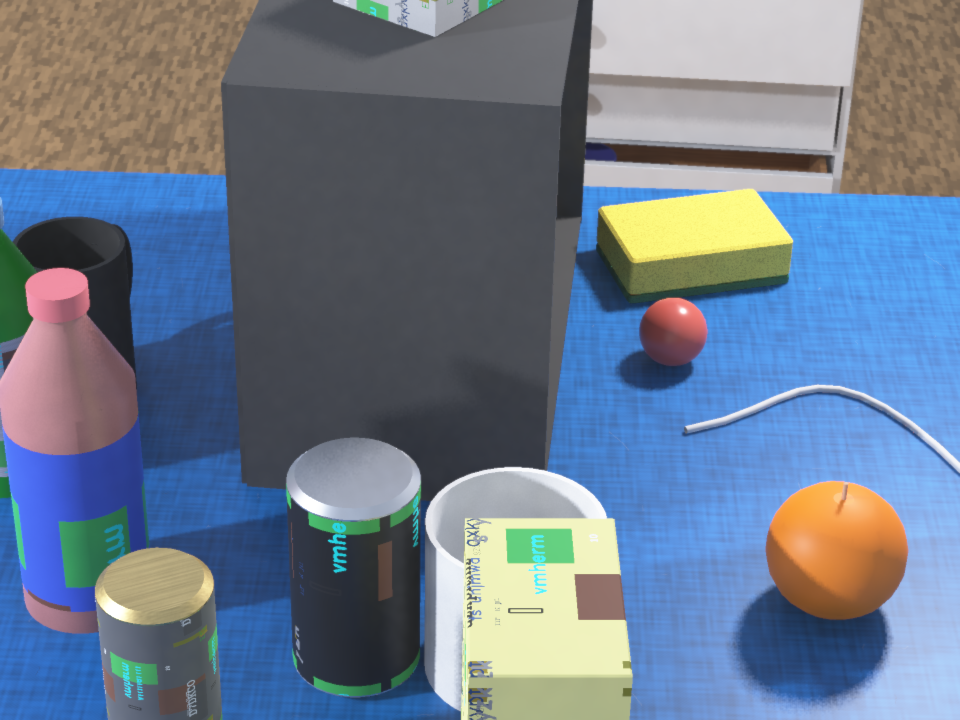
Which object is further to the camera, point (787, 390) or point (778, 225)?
point (778, 225)

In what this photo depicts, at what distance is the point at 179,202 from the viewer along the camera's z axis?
1524 mm

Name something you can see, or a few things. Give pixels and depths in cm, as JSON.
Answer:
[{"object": "can", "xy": [354, 566], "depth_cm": 105.1}, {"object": "sponge", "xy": [693, 245], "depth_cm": 142.1}]

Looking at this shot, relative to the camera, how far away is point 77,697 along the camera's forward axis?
43.34 inches

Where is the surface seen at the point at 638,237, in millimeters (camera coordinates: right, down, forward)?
(105, -81, 1428)

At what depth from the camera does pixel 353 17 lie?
1179 mm

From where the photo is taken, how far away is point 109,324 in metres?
1.277

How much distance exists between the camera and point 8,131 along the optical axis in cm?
362.0

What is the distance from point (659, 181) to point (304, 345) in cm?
157.0

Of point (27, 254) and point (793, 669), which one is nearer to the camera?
point (793, 669)

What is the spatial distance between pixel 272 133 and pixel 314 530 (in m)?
0.215

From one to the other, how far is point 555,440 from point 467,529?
1.183 feet

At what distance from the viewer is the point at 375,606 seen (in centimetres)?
106.8

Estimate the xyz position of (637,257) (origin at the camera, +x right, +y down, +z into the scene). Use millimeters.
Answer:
(102, -67, 1407)

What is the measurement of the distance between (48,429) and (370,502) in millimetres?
166

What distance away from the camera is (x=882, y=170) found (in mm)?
3565

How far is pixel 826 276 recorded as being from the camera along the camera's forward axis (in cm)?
145.7
